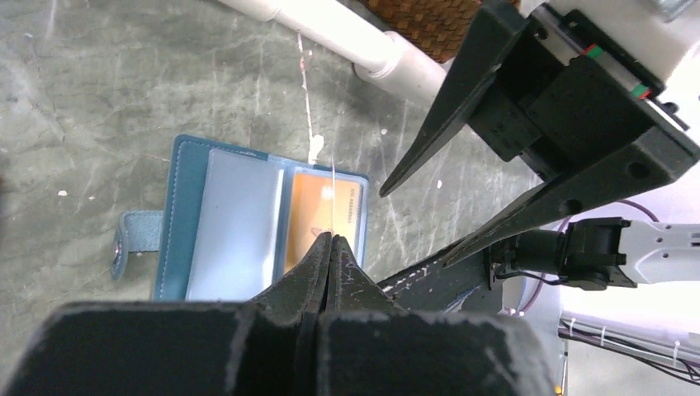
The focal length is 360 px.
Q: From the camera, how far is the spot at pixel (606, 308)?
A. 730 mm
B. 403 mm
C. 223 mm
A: A
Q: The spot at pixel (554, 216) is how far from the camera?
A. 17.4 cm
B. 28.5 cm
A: A
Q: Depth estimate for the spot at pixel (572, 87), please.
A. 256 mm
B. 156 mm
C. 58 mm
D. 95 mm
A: B
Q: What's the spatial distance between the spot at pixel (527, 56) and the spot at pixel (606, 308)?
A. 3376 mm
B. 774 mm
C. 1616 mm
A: B
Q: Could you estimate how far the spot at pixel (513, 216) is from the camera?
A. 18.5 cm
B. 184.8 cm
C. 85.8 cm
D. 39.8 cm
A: A
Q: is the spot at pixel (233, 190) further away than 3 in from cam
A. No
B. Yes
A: B
